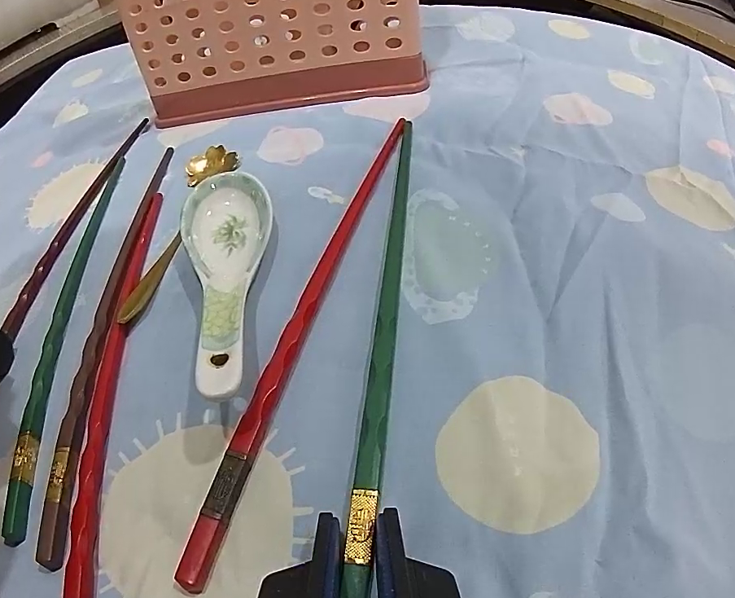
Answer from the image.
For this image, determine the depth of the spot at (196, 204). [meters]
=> 0.203
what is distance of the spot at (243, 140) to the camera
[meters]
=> 0.273
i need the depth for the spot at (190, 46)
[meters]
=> 0.278
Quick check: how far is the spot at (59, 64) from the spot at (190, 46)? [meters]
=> 0.397
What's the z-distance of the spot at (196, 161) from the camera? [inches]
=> 9.8
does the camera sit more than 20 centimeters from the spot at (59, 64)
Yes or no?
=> yes
